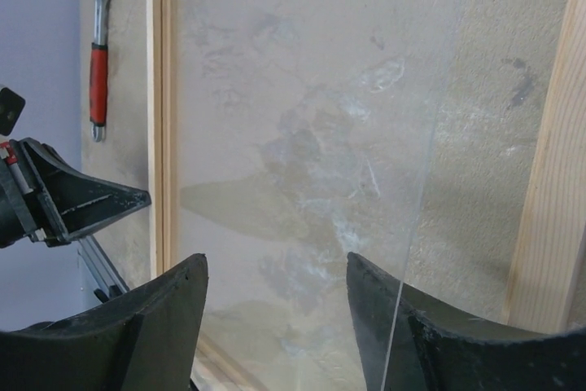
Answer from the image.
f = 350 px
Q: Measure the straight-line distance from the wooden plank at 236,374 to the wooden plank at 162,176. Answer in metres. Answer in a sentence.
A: In the real scene, the wooden plank at 236,374 and the wooden plank at 162,176 are separated by 0.200 metres, point to point.
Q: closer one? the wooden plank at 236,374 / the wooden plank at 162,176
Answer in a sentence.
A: When the wooden plank at 236,374 and the wooden plank at 162,176 are compared by distance to the camera, the closer is the wooden plank at 236,374.
